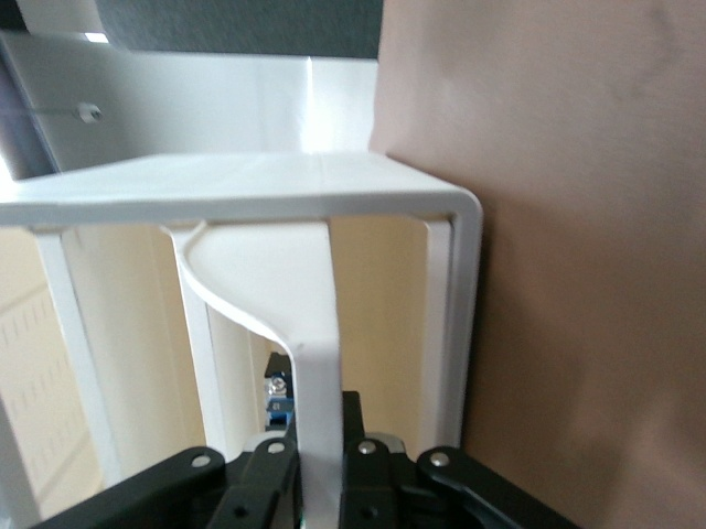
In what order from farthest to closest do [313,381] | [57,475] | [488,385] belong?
[57,475] → [488,385] → [313,381]

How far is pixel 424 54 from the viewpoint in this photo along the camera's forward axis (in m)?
0.361

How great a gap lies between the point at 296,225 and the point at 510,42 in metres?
0.138

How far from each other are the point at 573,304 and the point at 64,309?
24.4 cm

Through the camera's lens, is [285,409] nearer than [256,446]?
No

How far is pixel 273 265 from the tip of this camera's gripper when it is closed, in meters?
0.068

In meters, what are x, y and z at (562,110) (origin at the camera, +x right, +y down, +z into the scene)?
(0.079, -0.061, 0.164)

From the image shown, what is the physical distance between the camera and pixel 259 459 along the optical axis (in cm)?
11.3

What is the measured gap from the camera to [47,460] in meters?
0.282

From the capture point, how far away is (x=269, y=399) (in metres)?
0.197

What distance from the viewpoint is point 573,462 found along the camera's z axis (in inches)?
6.19

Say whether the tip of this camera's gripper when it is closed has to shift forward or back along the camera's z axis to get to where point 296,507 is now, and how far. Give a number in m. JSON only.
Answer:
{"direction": "back", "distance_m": 0.045}

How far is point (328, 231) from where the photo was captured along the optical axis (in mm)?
210

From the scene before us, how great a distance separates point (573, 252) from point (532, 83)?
0.264 ft

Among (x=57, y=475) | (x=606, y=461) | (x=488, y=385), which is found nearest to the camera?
(x=606, y=461)

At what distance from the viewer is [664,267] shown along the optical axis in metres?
0.116

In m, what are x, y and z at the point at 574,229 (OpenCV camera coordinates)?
(0.080, -0.015, 0.157)

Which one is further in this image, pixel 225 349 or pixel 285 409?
pixel 225 349

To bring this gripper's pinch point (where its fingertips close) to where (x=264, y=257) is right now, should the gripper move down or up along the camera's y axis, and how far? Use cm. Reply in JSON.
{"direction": "up", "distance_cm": 6.7}

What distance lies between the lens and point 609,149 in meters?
0.138

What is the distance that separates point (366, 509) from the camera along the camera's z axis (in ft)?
0.284

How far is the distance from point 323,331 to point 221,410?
0.558 feet

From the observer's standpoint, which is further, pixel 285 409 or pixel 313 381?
pixel 285 409

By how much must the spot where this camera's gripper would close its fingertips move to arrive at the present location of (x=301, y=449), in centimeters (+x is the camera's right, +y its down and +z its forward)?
(-0.5, -1.1, -4.3)

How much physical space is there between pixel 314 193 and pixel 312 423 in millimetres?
126

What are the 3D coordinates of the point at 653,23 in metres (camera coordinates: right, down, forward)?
(0.084, -0.069, 0.120)

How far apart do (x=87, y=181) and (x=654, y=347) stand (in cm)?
31.5
